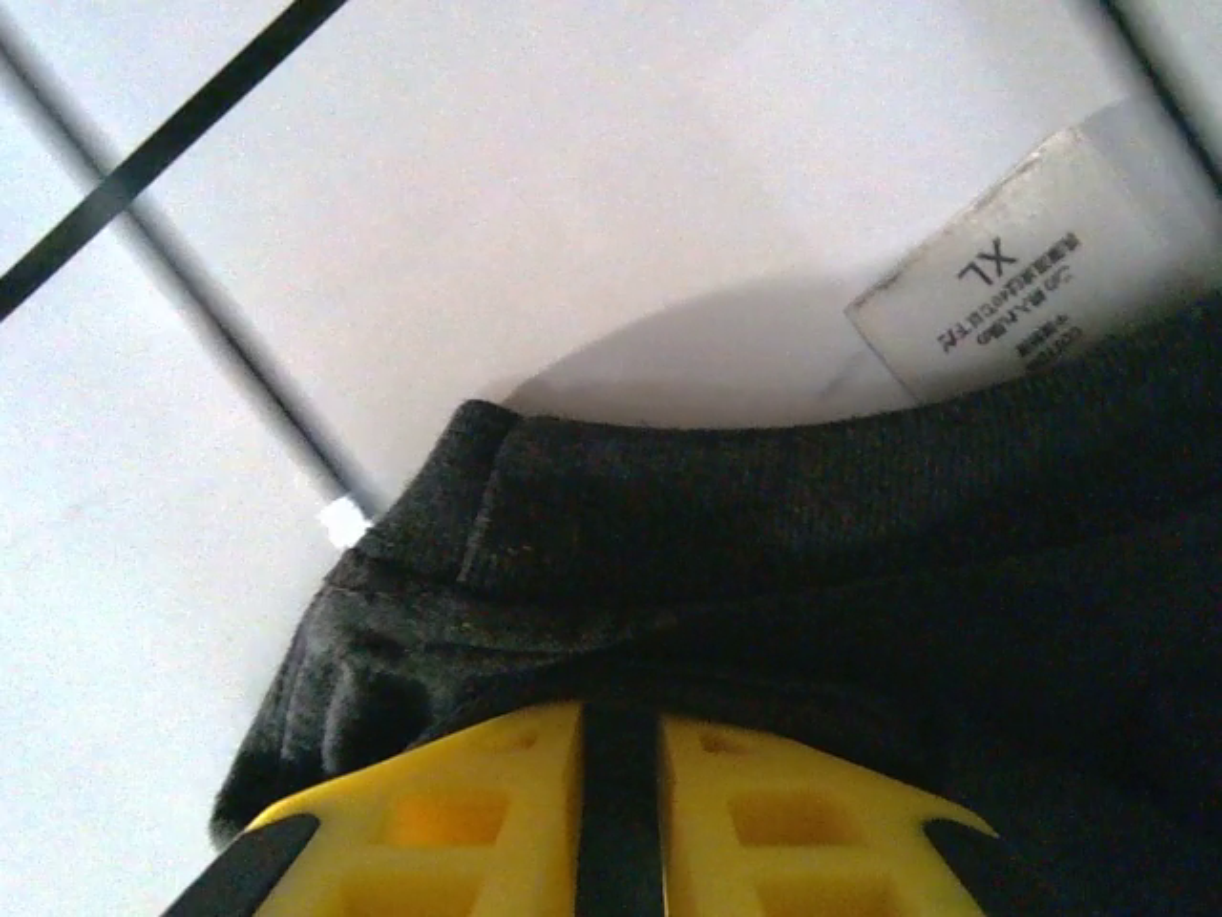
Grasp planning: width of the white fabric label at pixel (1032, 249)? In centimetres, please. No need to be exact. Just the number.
2

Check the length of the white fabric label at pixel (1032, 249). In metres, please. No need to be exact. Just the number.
0.03

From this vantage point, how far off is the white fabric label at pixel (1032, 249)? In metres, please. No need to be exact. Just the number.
0.08

